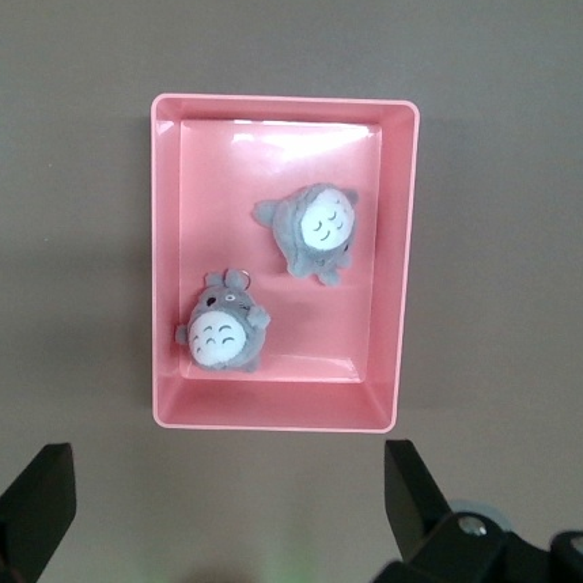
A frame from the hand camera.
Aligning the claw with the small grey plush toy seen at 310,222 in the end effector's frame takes 0.059 m right and 0.055 m up.
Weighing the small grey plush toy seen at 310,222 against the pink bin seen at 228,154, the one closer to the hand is the small grey plush toy.
